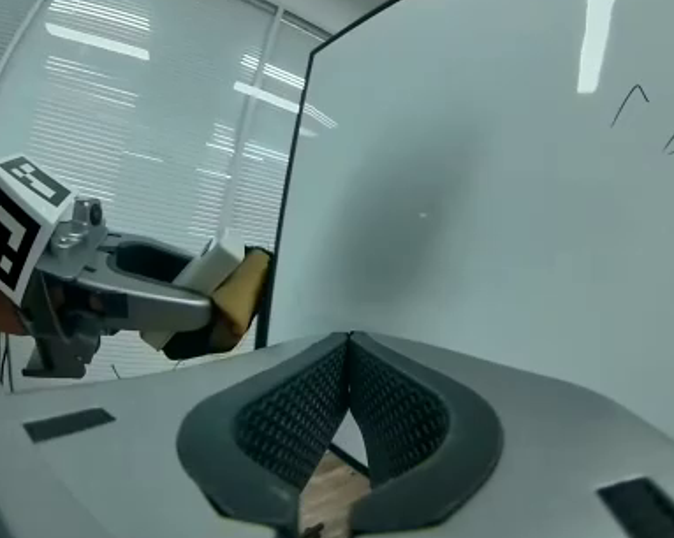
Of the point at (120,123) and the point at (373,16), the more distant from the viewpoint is the point at (120,123).
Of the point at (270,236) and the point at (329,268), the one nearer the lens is the point at (329,268).
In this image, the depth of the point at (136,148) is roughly 88.8 centimeters.
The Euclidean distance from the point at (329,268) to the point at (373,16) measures 57.0 centimeters.
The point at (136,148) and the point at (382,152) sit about 106.5 centimeters from each other.
